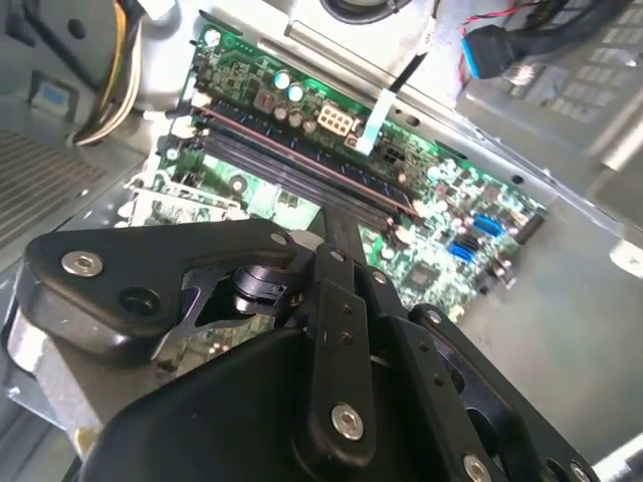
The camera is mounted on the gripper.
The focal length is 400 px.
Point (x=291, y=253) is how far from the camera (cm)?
11.5 cm.

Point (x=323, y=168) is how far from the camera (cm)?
22.1 cm.

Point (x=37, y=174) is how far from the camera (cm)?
19.2 cm.

